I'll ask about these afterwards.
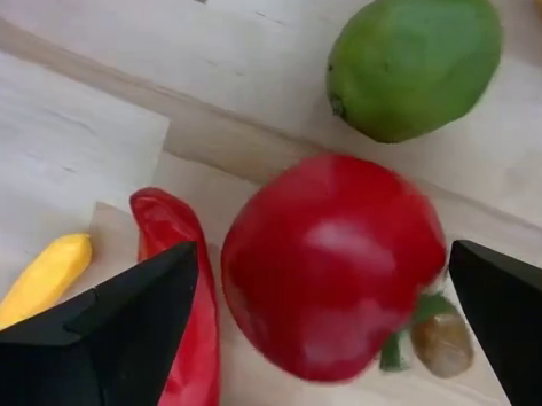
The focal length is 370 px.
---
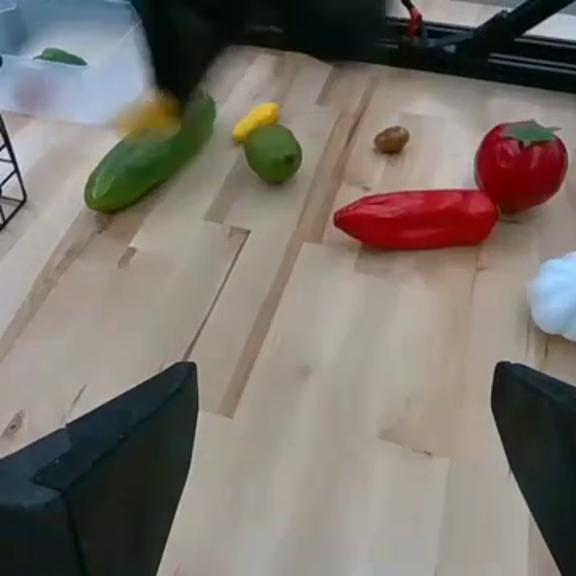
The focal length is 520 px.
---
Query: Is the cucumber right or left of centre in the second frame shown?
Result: Left.
